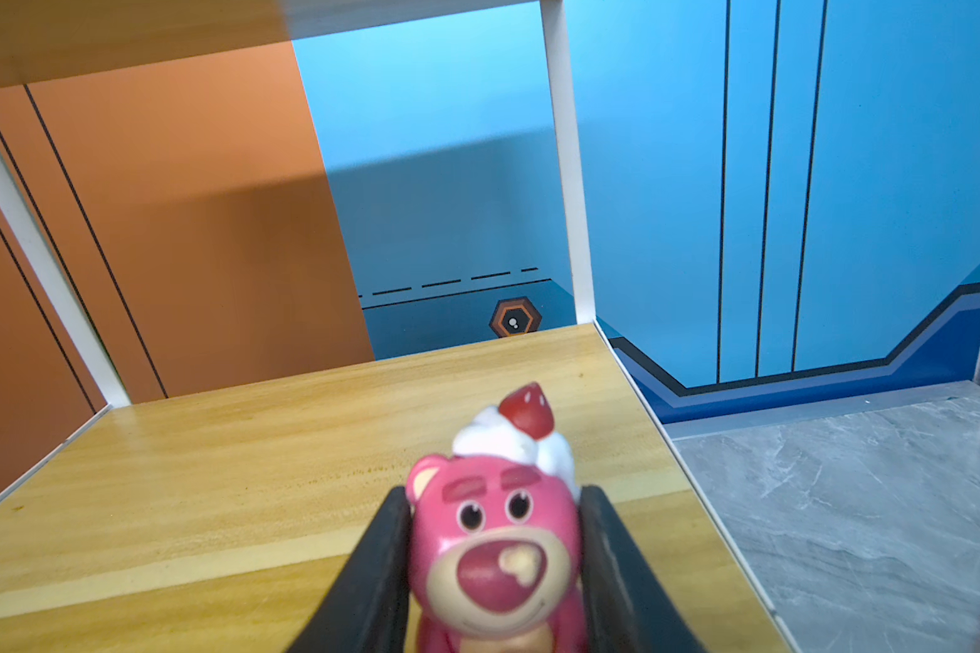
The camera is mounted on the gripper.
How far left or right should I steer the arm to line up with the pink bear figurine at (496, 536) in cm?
0.1cm to the right

